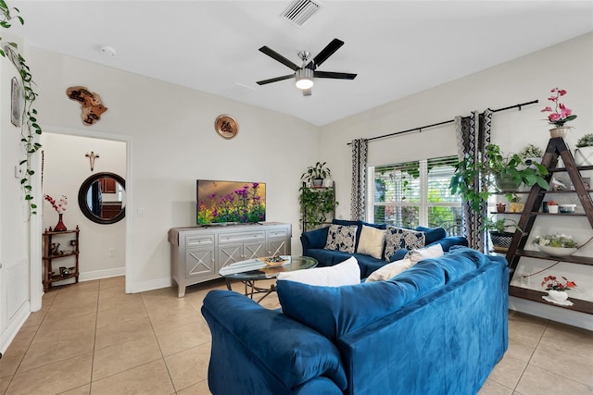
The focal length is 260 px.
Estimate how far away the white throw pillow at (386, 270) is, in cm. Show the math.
Endpoints: (367, 282), (409, 259)
Real size ≈ 29.4 cm
Size in the image = √((409 − 367)² + (282 − 259)²) = 48 px
Depth = focal length × real size / size in the image = 260 × 29.4 / 48 = 159.2 cm
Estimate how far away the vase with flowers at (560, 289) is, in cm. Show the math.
Endpoints: (541, 285), (576, 285)
Real size ≈ 34.3 cm
Size in the image = 576 − 541 = 35 px
Depth = focal length × real size / size in the image = 260 × 34.3 / 35 = 254.8 cm
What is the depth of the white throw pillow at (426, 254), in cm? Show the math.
Endpoints: (405, 258), (442, 247)
Real size ≈ 28.0 cm
Size in the image = √((442 − 405)² + (258 − 247)²) = 39 px
Depth = focal length × real size / size in the image = 260 × 28.0 / 39 = 186.7 cm
